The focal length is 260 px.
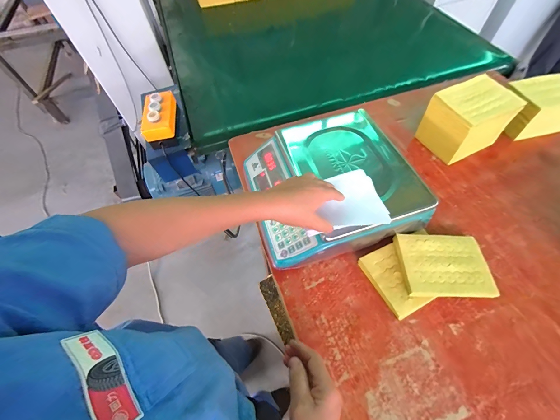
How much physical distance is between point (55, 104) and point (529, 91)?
2.521 metres

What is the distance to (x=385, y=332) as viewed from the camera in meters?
0.452

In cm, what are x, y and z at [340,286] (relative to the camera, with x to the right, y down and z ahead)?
(11.6, 14.8, 49.9)

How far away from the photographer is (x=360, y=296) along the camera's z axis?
1.599ft

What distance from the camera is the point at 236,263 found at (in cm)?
144.7

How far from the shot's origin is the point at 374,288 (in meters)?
0.495

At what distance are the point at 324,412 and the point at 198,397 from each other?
0.568 feet

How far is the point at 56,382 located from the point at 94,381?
22 mm

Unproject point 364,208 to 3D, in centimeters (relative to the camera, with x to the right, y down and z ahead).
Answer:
(15.0, -0.2, 46.0)

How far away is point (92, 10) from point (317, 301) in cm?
126.4

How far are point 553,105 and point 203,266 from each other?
4.758 feet

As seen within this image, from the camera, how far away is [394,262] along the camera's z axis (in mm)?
507

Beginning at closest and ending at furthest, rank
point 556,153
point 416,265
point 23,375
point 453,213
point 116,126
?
point 23,375
point 416,265
point 453,213
point 556,153
point 116,126

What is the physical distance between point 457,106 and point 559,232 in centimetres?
34.0

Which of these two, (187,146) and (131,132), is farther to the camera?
(131,132)

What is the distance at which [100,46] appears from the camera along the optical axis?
1.024 metres

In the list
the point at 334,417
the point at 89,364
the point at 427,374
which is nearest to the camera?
the point at 89,364

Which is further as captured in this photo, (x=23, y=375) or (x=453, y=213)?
(x=453, y=213)

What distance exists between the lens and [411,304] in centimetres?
46.3

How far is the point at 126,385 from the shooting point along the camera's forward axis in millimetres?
188

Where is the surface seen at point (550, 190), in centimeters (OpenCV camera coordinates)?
(63.3, -4.5, 60.5)

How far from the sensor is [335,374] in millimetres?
422

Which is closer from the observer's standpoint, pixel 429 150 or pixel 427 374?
pixel 427 374
